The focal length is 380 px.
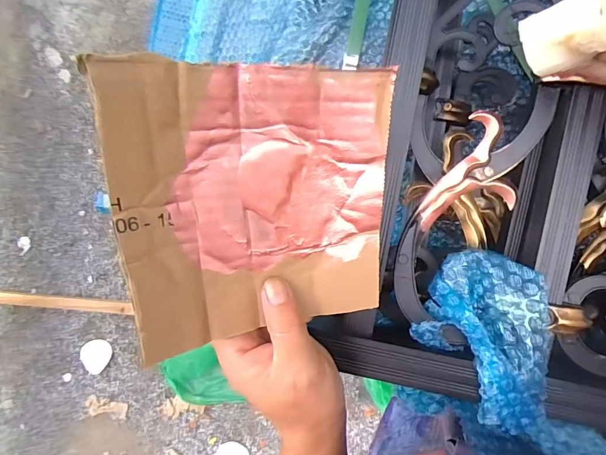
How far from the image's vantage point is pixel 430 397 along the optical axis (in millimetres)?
317

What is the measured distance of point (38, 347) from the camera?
54.29 inches

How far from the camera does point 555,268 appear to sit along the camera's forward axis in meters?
0.270

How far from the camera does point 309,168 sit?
23.2cm

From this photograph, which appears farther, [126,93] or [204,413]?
[204,413]

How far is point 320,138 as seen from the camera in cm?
22.8

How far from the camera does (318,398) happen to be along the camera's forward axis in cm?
23.1

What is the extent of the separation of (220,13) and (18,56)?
1.429 metres

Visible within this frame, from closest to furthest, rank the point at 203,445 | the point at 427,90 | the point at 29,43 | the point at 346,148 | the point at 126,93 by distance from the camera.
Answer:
1. the point at 126,93
2. the point at 346,148
3. the point at 427,90
4. the point at 203,445
5. the point at 29,43

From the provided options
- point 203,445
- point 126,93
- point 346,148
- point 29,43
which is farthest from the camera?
point 29,43

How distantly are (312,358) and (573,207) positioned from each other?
222 millimetres

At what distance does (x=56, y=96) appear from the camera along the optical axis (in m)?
1.481

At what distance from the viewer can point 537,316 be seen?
0.262 m

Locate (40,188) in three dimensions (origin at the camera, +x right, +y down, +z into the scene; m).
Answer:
(-1.028, -0.154, 1.616)

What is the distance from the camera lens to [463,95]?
0.364 m

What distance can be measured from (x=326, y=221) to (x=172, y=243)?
0.300ft

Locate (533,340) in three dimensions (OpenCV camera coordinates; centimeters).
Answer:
(16.8, 8.2, 26.1)

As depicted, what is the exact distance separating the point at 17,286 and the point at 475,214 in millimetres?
1706

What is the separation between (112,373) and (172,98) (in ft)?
4.507

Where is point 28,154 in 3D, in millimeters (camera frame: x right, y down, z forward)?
(-1099, -296, 1655)

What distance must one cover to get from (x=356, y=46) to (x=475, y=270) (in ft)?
0.998

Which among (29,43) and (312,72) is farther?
(29,43)
